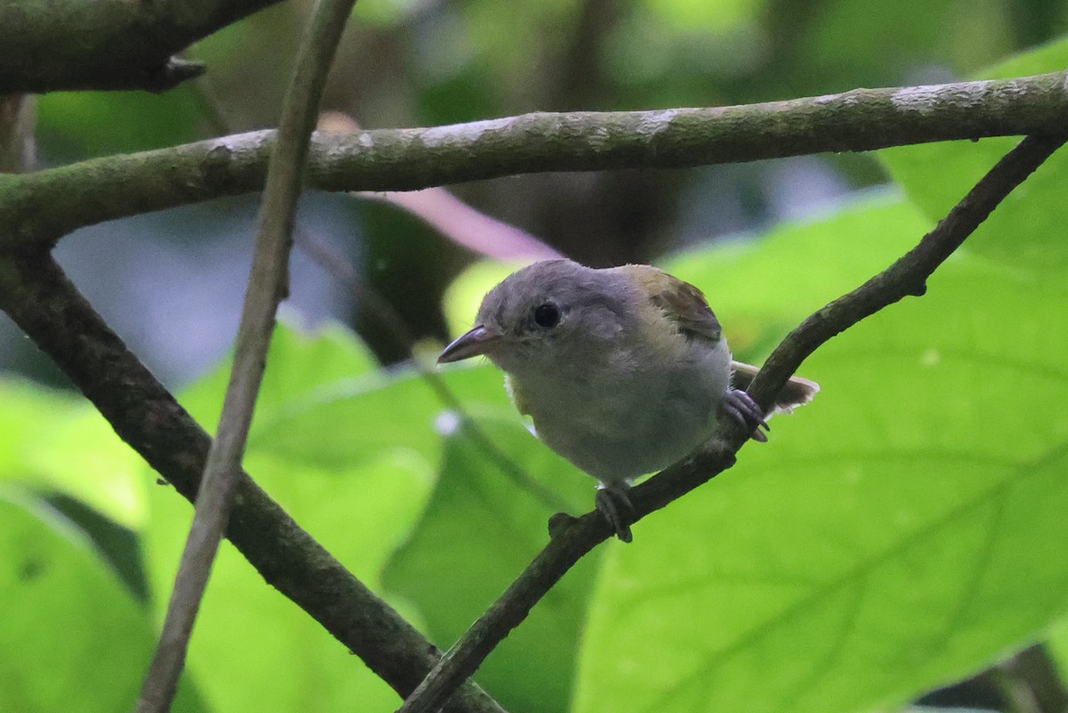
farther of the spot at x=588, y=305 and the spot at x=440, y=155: spot at x=588, y=305
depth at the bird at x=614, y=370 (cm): 33.7
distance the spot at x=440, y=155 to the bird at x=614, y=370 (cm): 9.4
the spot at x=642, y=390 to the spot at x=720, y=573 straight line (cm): 4.7
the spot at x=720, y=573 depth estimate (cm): 30.4
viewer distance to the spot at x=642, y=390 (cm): 33.5
